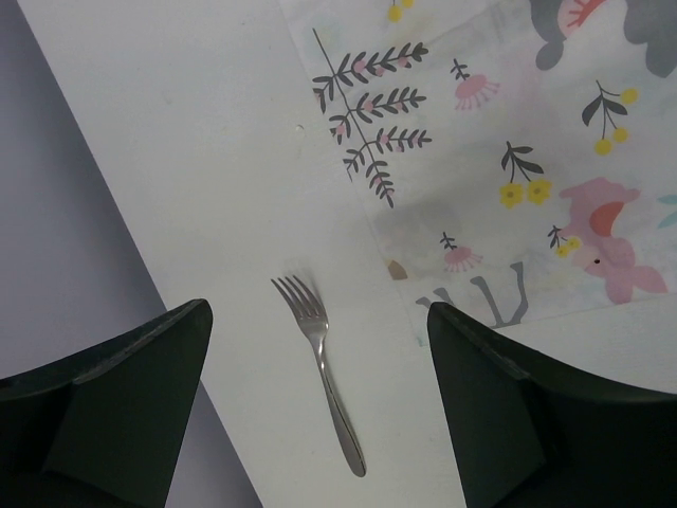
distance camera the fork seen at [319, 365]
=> 33.1 centimeters
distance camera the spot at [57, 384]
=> 7.4 centimeters
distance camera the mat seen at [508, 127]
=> 23.0 centimeters
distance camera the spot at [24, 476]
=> 6.4 centimeters
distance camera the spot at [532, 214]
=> 24.0 centimeters
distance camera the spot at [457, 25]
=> 22.3 centimeters
